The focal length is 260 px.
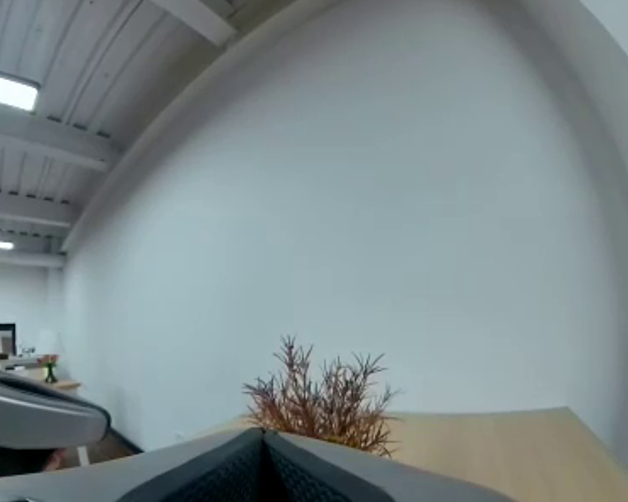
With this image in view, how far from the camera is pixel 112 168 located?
2.118 meters

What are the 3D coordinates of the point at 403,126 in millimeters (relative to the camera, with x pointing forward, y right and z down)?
(947, 341, -472)

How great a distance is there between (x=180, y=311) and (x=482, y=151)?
1617 mm

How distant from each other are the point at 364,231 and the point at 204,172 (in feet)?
3.398

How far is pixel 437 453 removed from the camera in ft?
1.563

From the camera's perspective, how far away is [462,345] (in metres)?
0.722

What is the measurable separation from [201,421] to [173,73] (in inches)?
101.84

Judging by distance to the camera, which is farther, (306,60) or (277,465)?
(306,60)

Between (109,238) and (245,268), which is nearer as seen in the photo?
(245,268)

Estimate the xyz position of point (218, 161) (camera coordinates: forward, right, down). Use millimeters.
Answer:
(1389, -529, -524)

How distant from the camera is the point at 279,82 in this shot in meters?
1.273

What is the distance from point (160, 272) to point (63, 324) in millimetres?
3256

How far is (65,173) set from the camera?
2330 millimetres

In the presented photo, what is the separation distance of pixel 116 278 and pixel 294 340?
1902 millimetres

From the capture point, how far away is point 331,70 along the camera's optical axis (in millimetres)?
1136

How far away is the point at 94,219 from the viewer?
2.382m

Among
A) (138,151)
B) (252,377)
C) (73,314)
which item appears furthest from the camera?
(73,314)

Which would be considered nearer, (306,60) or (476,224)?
(476,224)

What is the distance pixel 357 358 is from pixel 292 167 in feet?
2.757

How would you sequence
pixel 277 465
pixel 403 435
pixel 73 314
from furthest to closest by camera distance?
pixel 73 314 → pixel 403 435 → pixel 277 465

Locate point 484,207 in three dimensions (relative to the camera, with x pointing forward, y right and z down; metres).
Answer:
(0.772, 0.540, -0.149)

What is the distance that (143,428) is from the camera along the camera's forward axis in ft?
4.692

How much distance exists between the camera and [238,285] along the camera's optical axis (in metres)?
1.178
